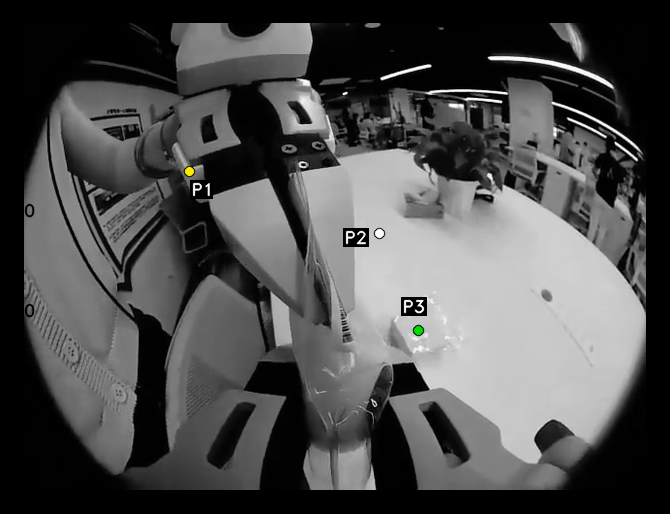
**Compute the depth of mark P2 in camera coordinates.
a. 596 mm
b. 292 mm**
a.

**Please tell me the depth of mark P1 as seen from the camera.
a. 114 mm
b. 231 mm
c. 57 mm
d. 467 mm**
c.

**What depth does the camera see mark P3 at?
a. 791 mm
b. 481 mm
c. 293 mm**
c.

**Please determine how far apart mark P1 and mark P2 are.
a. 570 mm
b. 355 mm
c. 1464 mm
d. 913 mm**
a.

